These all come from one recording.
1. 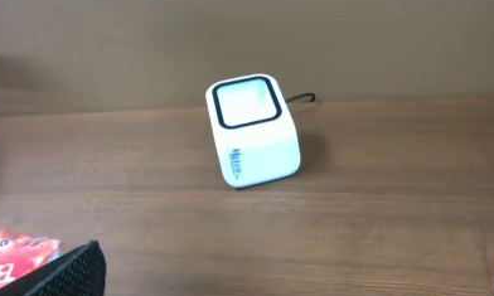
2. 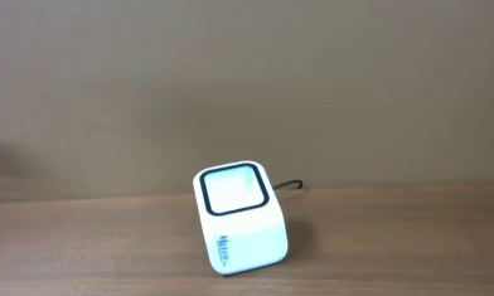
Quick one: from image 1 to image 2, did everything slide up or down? down
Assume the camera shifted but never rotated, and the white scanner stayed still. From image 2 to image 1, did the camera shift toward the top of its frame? no
